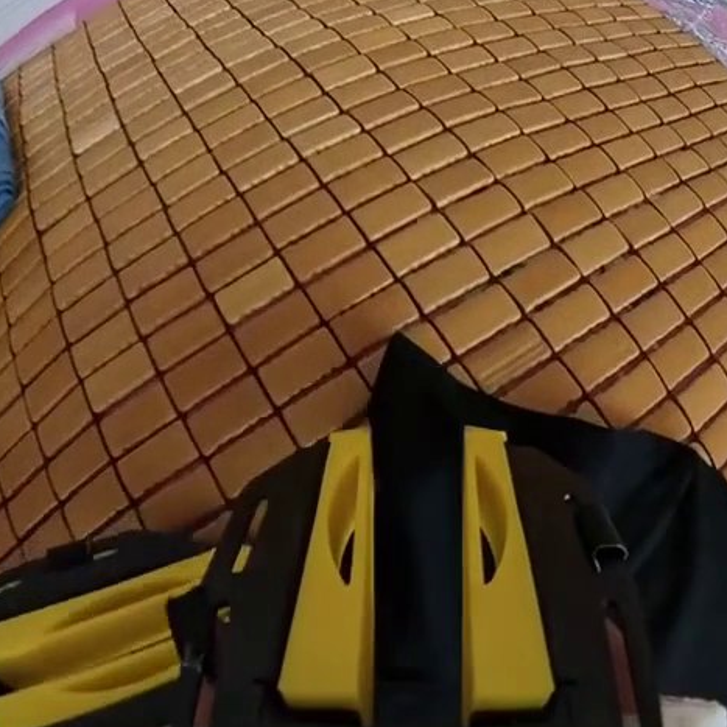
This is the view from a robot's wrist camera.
### Give me the range from the camera to the point at 405,371. (Unit: mm)
It's roughly 151 millimetres from the lens.

### Roughly how far is the point at 618,461 from the point at 656,542 in the actual scene? (Unit: mm)
Roughly 33 millimetres.

### How far is the point at 656,542 from where the picture was taken? (Unit: mm)
That's 123 millimetres.

### In three-dimensional space, how far apart are the point at 699,673 and the point at 405,371? (Unit: mm)
About 162 millimetres, straight-line.

### Tell me the distance from the viewpoint to the point at 618,461. (Unit: mm)
132 millimetres.

### What depth does the camera see the point at 699,673 at? (Unit: mm)
About 103 millimetres from the camera.

